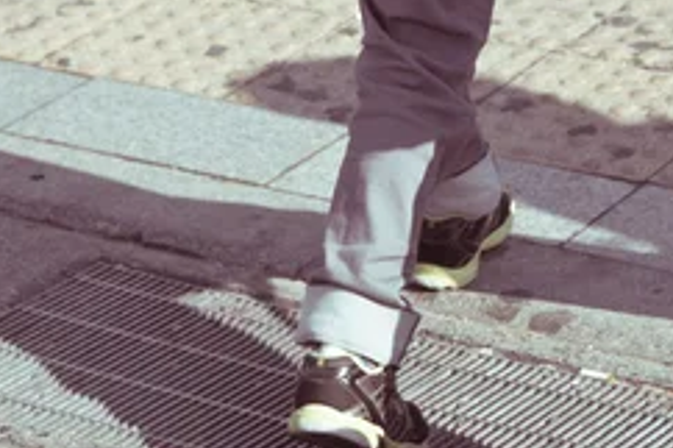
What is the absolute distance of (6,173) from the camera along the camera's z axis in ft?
15.7

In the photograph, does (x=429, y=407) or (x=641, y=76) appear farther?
(x=641, y=76)

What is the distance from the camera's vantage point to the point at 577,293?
13.9 ft

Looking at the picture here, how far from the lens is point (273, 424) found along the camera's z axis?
3.91 metres

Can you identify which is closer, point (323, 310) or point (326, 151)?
point (323, 310)

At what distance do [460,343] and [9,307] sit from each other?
742 mm

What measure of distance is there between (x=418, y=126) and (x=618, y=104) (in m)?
1.25

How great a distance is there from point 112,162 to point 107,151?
2.0 inches

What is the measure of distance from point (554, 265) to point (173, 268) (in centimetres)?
63

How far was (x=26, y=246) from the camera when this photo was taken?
14.8ft

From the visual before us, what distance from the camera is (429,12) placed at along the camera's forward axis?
12.0ft

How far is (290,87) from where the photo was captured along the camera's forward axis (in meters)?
5.02

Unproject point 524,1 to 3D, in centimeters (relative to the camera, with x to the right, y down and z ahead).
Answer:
(38, -45, 535)

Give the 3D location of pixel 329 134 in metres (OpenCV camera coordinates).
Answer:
(-0.01, -0.16, 4.82)

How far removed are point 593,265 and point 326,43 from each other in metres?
1.07

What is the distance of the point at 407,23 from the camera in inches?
145

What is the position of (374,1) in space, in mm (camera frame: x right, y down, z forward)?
(52, -307, 3681)

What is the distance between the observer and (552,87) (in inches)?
195

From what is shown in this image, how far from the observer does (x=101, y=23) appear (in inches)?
212

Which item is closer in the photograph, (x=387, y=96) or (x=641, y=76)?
(x=387, y=96)

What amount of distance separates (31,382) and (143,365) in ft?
0.58
